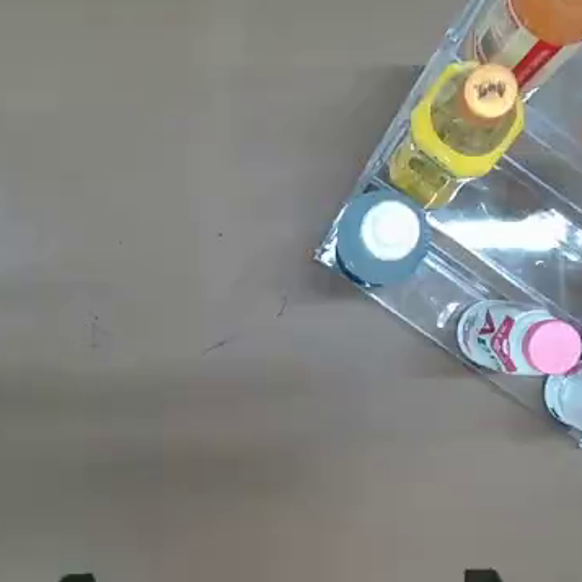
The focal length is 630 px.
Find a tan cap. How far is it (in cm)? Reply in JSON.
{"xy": [491, 87], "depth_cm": 33.0}
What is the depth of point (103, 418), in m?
0.666
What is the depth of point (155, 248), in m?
0.651
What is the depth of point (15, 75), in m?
0.636
